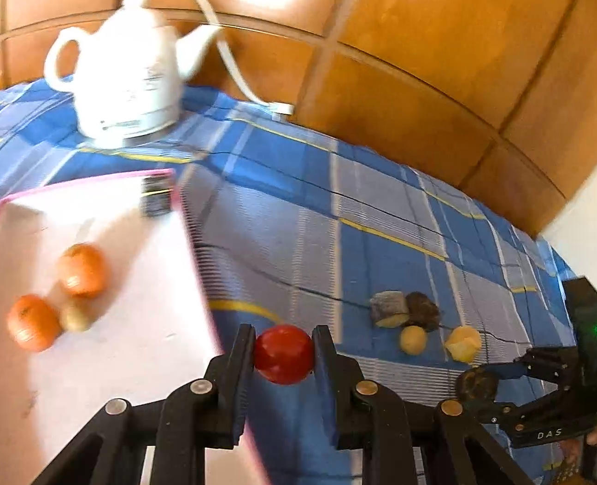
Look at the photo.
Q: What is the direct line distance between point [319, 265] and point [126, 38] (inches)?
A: 13
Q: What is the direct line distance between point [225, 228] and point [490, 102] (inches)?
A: 21
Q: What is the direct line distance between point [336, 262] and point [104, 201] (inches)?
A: 9
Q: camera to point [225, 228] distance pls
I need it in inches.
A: 10
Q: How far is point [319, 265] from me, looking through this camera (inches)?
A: 11
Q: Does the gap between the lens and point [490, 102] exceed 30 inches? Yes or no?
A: no
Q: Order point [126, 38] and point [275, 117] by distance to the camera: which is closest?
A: point [126, 38]
